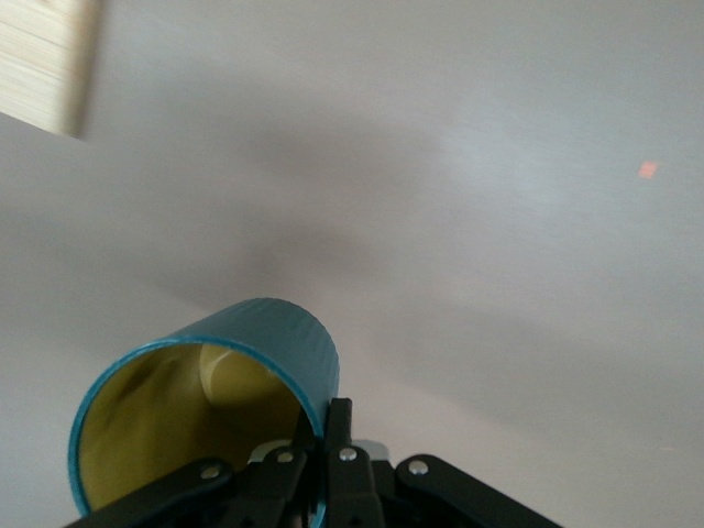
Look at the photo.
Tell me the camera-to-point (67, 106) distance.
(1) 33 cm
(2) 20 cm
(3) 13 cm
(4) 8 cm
1
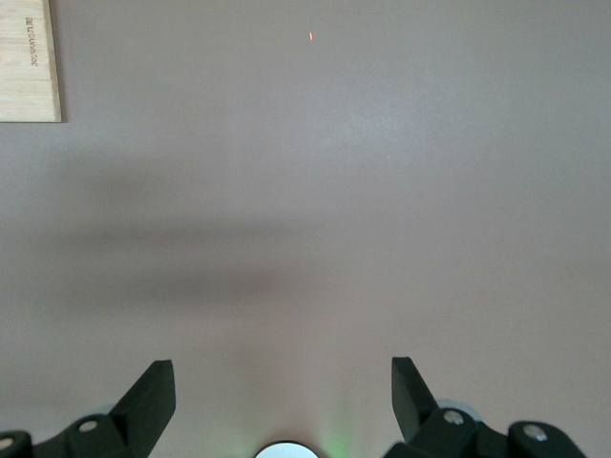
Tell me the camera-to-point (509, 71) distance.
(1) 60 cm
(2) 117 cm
1
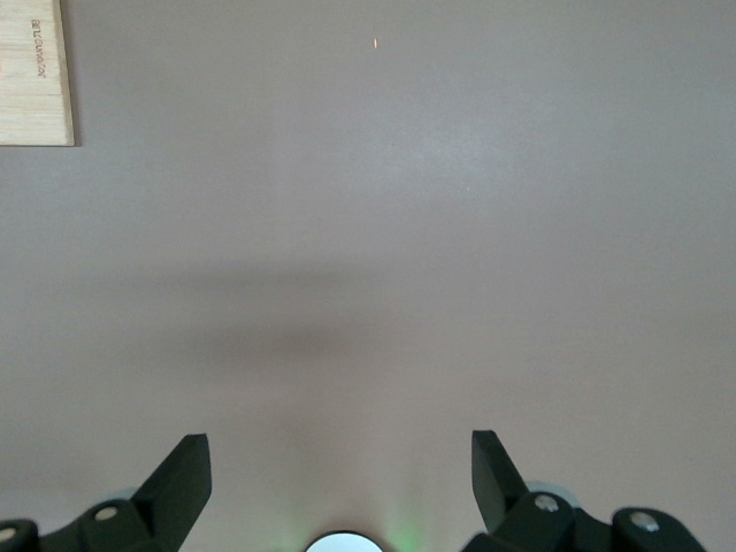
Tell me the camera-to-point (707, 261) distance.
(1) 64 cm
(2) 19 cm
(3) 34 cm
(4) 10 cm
1
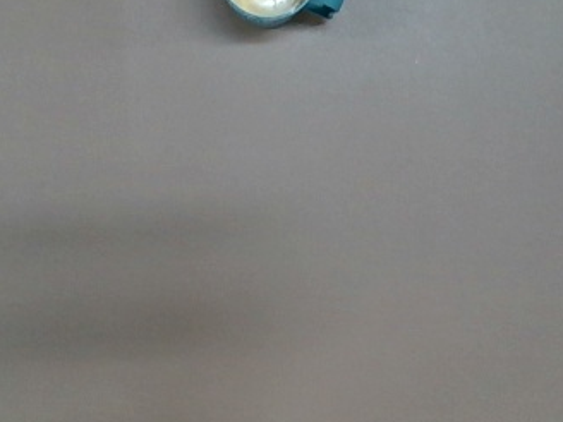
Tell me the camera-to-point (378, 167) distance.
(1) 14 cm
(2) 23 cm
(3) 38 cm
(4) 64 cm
4
